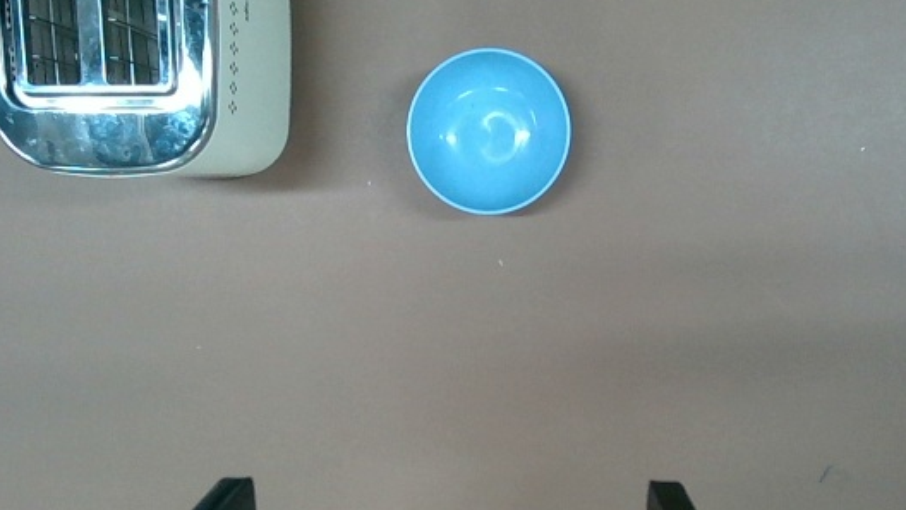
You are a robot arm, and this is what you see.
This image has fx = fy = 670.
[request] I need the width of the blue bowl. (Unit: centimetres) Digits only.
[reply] 13.7
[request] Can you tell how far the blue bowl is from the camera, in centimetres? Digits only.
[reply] 58.2
